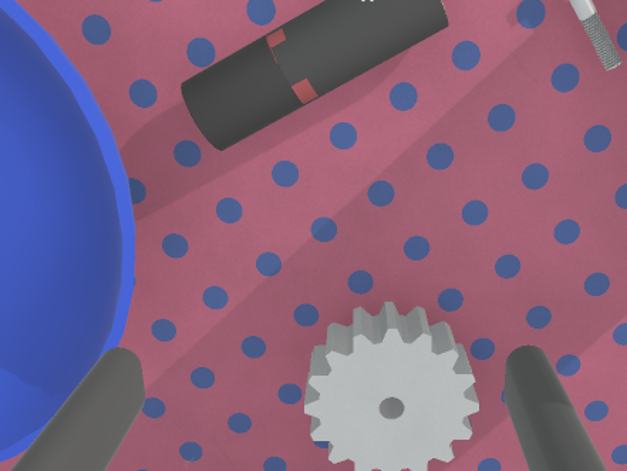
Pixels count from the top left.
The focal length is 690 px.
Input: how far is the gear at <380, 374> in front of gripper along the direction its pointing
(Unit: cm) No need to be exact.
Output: Approximately 6cm.
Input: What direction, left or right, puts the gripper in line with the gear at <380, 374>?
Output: Going by the photo, right.
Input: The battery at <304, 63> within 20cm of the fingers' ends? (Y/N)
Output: Y
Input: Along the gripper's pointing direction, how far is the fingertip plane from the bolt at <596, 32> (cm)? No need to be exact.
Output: I'd say 8cm.
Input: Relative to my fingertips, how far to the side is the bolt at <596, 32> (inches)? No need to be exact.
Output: For the bolt at <596, 32>: 3in right.
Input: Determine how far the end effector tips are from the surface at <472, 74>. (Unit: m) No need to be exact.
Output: 0.10m, roughly.
